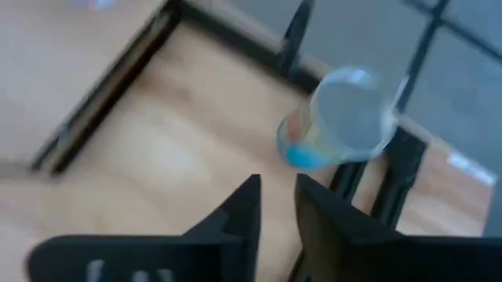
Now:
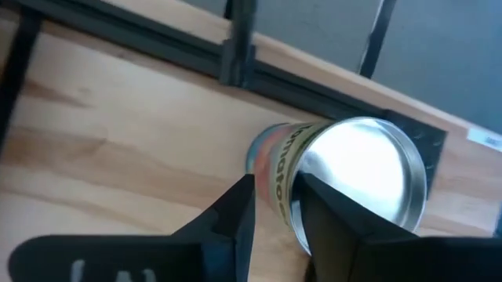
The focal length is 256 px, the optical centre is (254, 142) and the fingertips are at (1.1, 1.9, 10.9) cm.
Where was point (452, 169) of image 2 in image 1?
[437, 181]
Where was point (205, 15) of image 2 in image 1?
[272, 37]
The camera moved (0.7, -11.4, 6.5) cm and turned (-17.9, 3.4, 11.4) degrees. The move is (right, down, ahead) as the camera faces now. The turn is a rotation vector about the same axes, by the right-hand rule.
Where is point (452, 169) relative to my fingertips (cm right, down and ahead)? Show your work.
Same point in image 1: (437, 181)
Lens distortion: small
Corrected for the turn = (437, 181) rotated by (17.9, -3.4, -11.4) degrees = (415, 66)
Parallax in y = 66 − 169 = -103 px
Pixels from centre = 66 − 142 = -76 px
Depth = (focal length × move down − pixels from centre × move ahead) ÷ parallax = (256 × (-11.4) − (-76) × 6.5) ÷ (-103) = (-2918.4 − (-494)) ÷ (-103) = -2424.4 ÷ (-103) = 23.5 cm
Right of the camera ≈ 18.4 cm
Down from the camera ≈ 2.6 cm
Offset = (right, down, depth) − fingertips = (18.4, 2.6, 23.5) − (1.1, 1.9, 10.9) = (17.3, 0.7, 12.6) cm
If I closed now, would that point be between the fingertips? no
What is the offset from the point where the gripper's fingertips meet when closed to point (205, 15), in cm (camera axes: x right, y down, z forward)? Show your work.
Same point in image 1: (272, 37)
Lens distortion: small
Corrected for the turn = (272, 37) rotated by (17.9, -3.4, -11.4) degrees = (224, -74)
Parallax in y = -74 − 15 = -89 px
Pixels from centre = -74 − 142 = -216 px
Depth = (focal length × move down − pixels from centre × move ahead) ÷ parallax = (256 × (-11.4) − (-216) × 6.5) ÷ (-89) = (-2918.4 − (-1404)) ÷ (-89) = -1514.4 ÷ (-89) = 17.0 cm
Right of the camera = (x − centre x) × depth ÷ focal length = (205 − 254) × 17.0 ÷ 256 = -3.3 cm
Down from the camera = (y − centre y) × depth ÷ focal length = (15 − 142) × 17.0 ÷ 256 = -8.4 cm
Offset = (right, down, depth) − fingertips = (-3.3, -8.4, 17.0) − (1.1, 1.9, 10.9) = (-4.4, -10.3, 6.1) cm
If I closed now, would that point be between the fingertips? no
